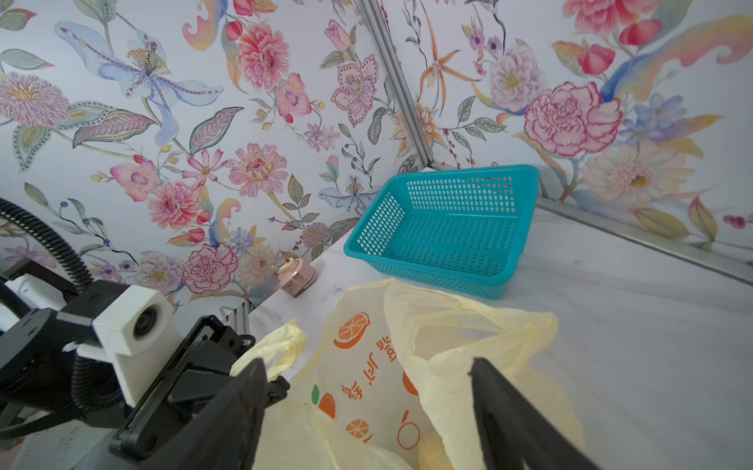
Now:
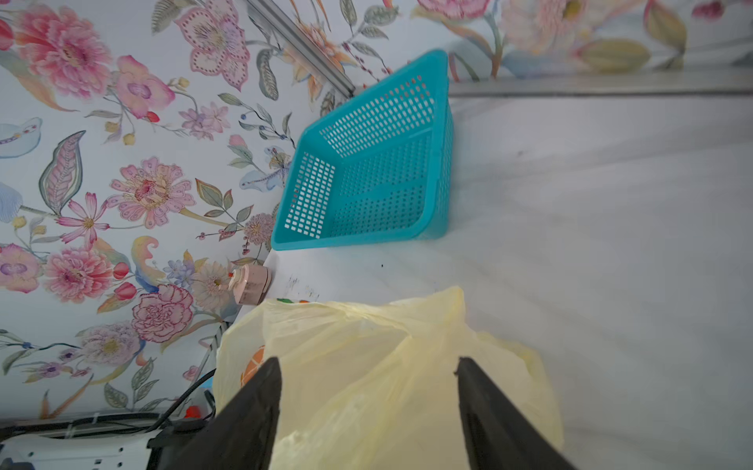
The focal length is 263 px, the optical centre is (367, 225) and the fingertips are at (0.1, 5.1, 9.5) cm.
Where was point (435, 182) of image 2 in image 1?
[517, 253]
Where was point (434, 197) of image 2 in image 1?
[514, 264]
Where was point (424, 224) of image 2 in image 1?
[504, 279]
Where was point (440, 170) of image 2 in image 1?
[521, 247]
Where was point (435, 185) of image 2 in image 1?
[517, 256]
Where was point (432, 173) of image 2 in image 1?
[516, 247]
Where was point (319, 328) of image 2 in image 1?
[441, 308]
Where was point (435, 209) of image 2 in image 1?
[514, 272]
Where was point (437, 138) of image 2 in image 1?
[524, 225]
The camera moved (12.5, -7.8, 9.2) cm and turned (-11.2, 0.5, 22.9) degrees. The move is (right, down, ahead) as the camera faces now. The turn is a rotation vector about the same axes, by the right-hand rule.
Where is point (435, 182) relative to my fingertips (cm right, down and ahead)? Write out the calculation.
Match in image 1: (517, 253)
Lens distortion: small
With the camera's turn undone = (517, 253) rotated by (11.2, -0.5, -22.9) degrees = (506, 142)
Parallax in x = 506 - 435 = 71 px
Pixels from centre = 506 - 367 = 139 px
Depth = (focal length * move right - pixels from centre * move ahead) / parallax = (263 * 12.5 - 139 * 9.2) / 71 = (3287.5 - 1278.8) / 71 = 2008.7 / 71 = 28.3 cm
Right of the camera ~ 7.3 cm
Down from the camera ~ -4.3 cm
From the fingertips = (right, down, depth) - fingertips = (7.3, -4.3, 28.3) - (0.1, 5.1, 9.5) = (7.2, -9.4, 18.8) cm
Between the fingers? no
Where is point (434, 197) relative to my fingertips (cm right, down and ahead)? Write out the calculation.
Match in image 1: (514, 264)
Lens distortion: small
With the camera's turn undone = (514, 264) rotated by (11.2, -0.5, -22.9) degrees = (506, 153)
Parallax in x = 506 - 434 = 72 px
Pixels from centre = 506 - 367 = 139 px
Depth = (focal length * move right - pixels from centre * move ahead) / parallax = (263 * 12.5 - 139 * 9.2) / 72 = (3287.5 - 1278.8) / 72 = 2008.7 / 72 = 27.9 cm
Right of the camera ~ 7.1 cm
Down from the camera ~ -2.8 cm
From the fingertips = (right, down, depth) - fingertips = (7.1, -2.8, 27.9) - (0.1, 5.1, 9.5) = (7.0, -7.9, 18.4) cm
Between the fingers? no
